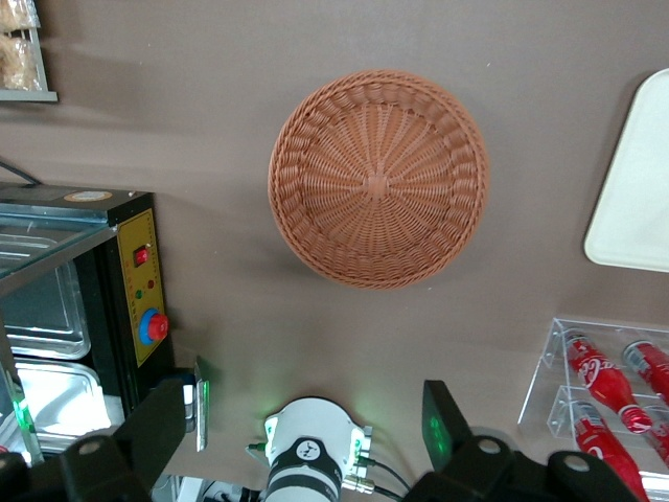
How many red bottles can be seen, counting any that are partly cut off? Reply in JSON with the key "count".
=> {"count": 4}
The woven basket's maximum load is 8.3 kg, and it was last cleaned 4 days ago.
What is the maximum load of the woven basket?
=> 8.3 kg
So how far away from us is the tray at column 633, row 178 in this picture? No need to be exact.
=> about 56cm
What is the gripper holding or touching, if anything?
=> The gripper does not appear to be holding or touching anything.
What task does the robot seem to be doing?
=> Unclear, possibly a food-handling task
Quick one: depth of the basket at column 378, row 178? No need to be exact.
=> about 58cm
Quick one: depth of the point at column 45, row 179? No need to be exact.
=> about 64cm
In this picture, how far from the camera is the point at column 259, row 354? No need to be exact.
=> about 73cm
